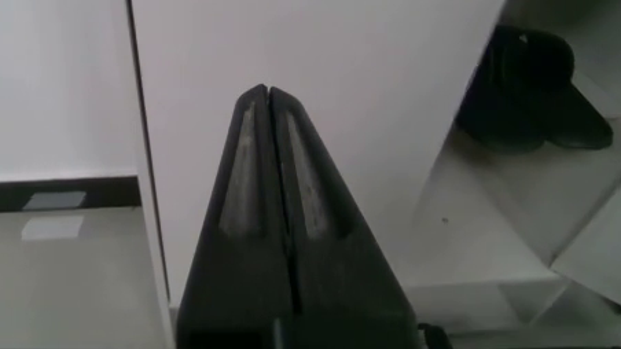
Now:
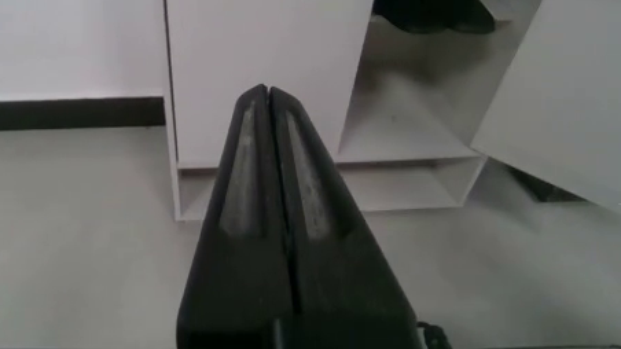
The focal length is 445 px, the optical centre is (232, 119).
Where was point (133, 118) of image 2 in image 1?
[104, 200]
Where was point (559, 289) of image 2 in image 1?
out of view
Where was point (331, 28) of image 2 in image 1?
[384, 157]
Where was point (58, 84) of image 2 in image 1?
[11, 164]
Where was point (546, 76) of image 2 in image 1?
out of view
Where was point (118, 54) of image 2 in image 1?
[86, 129]
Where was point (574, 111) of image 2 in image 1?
out of view
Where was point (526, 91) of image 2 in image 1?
out of view
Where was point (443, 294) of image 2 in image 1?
out of view
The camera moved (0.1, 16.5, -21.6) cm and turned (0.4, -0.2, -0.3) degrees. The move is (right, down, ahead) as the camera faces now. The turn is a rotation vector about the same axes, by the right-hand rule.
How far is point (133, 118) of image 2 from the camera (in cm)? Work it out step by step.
Match in image 1: (104, 200)
Lens distortion: small
Without the rotation = (104, 200) rotated by (-0.4, 0.2, 0.3) degrees = (105, 202)
Parallax in y = 202 - 118 = 84 px
Pixels from centre = 202 - 119 = 83 px
Depth = (focal length * move down - pixels from centre * move ahead) / parallax = (445 * 16.5 - 83 * (-21.6)) / 84 = (7342.5 - (-1792.8)) / 84 = 9135.3 / 84 = 108.8 cm
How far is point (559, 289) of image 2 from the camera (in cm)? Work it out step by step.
Match in image 1: out of view, so can't triangulate
Estimated depth ≈ 81.1 cm
